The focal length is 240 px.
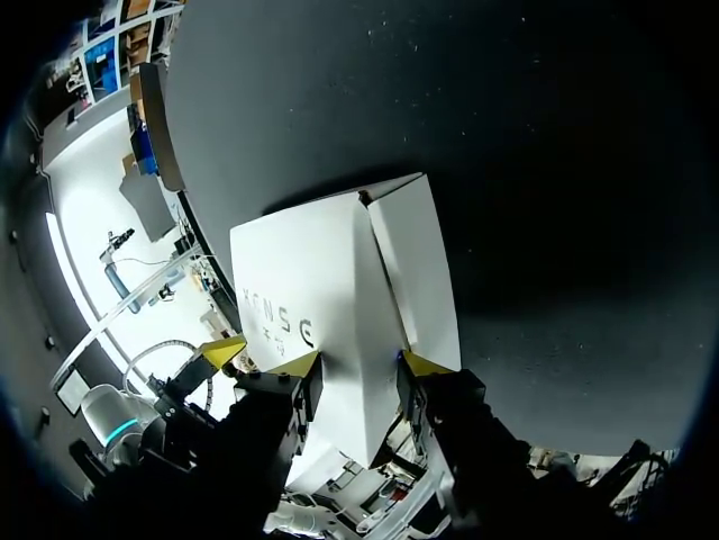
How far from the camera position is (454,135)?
0.078m

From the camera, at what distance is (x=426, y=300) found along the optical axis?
106 mm

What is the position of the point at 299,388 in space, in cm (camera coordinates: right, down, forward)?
(-2.3, 4.3, 7.7)

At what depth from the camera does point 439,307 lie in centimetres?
11.5

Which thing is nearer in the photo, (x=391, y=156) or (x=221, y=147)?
(x=391, y=156)

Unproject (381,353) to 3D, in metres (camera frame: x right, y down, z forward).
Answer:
(0.009, 0.037, 0.102)

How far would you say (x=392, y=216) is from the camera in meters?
0.087

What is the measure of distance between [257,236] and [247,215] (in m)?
0.138

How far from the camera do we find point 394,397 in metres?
0.114

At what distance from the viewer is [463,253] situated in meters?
0.106

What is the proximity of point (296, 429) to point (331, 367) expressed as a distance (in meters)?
0.048

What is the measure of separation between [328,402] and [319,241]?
0.093 meters

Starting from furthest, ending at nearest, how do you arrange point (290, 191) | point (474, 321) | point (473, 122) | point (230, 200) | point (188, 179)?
1. point (188, 179)
2. point (230, 200)
3. point (290, 191)
4. point (474, 321)
5. point (473, 122)

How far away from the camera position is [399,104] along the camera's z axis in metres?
0.084

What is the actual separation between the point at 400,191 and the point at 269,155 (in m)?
0.138

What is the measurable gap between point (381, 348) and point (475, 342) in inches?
2.69

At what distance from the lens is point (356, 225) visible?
8.7 cm

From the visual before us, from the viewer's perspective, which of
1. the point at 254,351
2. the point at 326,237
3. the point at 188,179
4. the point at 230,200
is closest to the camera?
the point at 326,237

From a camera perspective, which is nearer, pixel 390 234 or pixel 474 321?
pixel 390 234

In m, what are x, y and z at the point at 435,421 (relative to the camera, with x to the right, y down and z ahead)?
(0.022, 0.046, 0.059)

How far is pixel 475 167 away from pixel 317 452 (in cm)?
555.7

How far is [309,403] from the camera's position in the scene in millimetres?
85

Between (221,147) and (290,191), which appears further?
(221,147)
